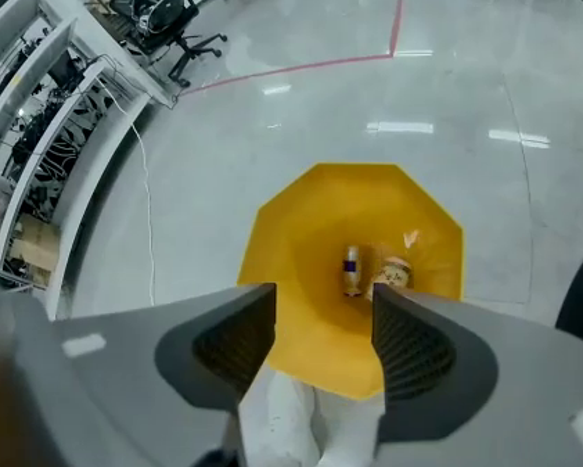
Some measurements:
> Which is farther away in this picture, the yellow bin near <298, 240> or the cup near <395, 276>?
the cup
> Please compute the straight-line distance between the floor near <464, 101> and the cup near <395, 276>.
~54.1 cm
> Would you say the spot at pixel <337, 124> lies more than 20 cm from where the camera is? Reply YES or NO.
YES
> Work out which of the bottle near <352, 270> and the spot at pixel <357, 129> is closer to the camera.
the bottle near <352, 270>
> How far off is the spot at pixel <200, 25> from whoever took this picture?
~190.2 cm
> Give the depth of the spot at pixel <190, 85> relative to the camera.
~132.1 cm
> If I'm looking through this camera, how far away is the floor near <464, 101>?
~39.2 cm
